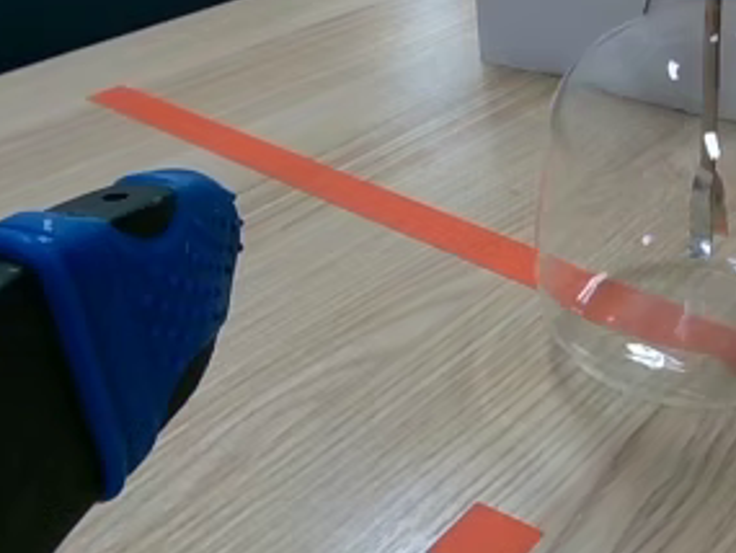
Q: distance between the point at (192, 275) and the point at (156, 14)?
[A] 56.2 centimeters
[B] 34.6 centimeters
A

Find which of the point at (724, 443) and the point at (192, 275) lies farther from the camera.
[A] the point at (724, 443)
[B] the point at (192, 275)
A

How much more distant from the viewpoint is the point at (231, 458) than the point at (675, 171)?
[A] 2.5 centimeters
[B] 1.5 centimeters
[C] 4.1 centimeters
[D] 0.9 centimeters
C

